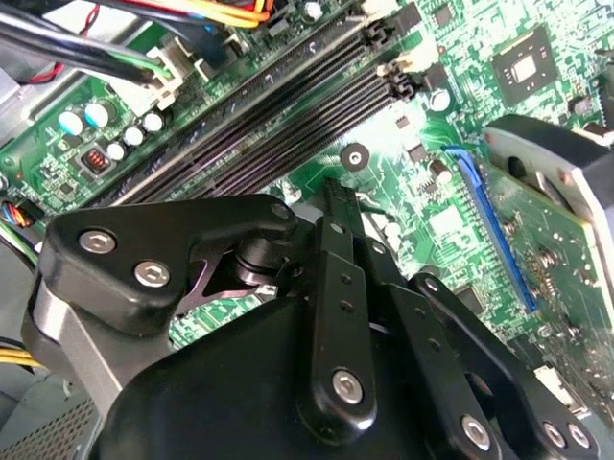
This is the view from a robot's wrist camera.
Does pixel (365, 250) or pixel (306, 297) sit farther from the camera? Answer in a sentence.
It would be pixel (365, 250).
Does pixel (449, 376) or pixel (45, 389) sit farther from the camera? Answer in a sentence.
It would be pixel (45, 389).
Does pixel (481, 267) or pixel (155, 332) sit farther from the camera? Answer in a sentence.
It would be pixel (481, 267).
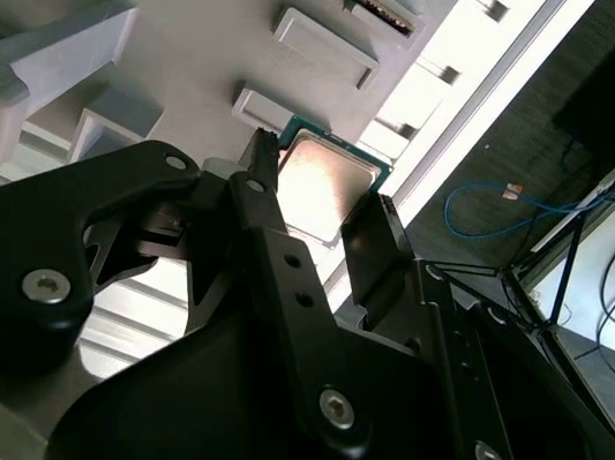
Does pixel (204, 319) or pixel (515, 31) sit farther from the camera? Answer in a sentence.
It would be pixel (515, 31).
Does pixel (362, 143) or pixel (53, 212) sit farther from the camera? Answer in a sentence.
It would be pixel (362, 143).
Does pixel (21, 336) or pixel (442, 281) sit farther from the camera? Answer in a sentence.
It would be pixel (442, 281).
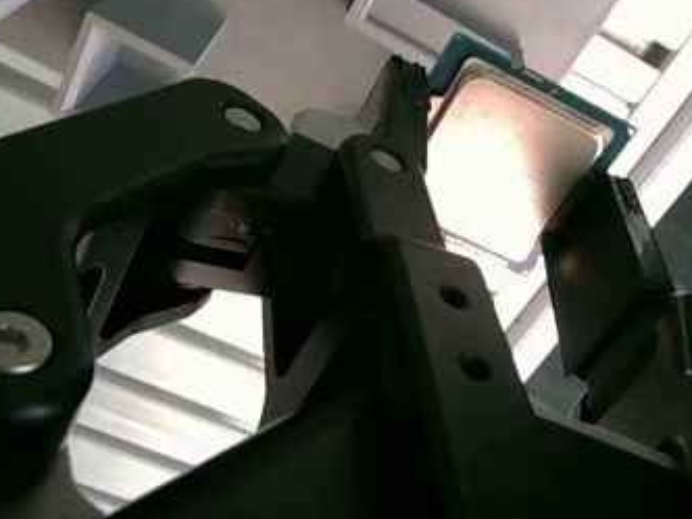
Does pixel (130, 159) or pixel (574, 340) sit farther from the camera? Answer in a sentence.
It would be pixel (574, 340).
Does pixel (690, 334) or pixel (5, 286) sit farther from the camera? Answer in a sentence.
It would be pixel (690, 334).
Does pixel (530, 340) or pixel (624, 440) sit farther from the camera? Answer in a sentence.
It would be pixel (530, 340).
